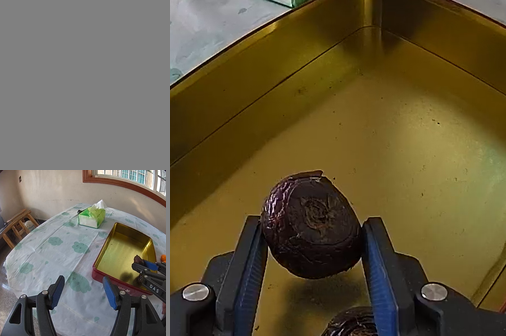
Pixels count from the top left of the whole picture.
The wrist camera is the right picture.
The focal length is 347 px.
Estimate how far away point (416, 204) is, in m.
0.170
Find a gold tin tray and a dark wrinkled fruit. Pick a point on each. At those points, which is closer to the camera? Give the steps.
Gold tin tray: at (428, 116), depth ≈ 20.2 cm
Dark wrinkled fruit: at (310, 226), depth ≈ 10.7 cm
Depths: 10.7 < 20.2
Answer: dark wrinkled fruit
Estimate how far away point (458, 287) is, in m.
0.141
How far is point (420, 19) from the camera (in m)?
0.223
